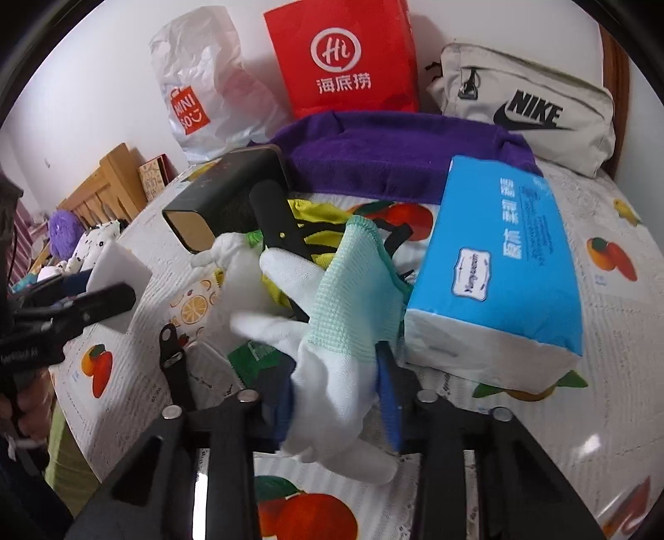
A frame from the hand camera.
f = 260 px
Tell me whether pixel (x=164, y=197) is closer to the camera than pixel (x=275, y=484). (Y/N) N.
How far from the camera would you say pixel (x=398, y=181) is, in cm? No need to be exact. 22cm.
What's the length of the vector from pixel (x=325, y=388) to pixel (x=398, y=181), in cm? No need to be exact. 20cm.
Say the depth of pixel (x=264, y=242). Give it in cm. No need to be exact. 15cm.
What distance is pixel (x=457, y=412) from the camera at, in cm? No need to be exact. 7cm.
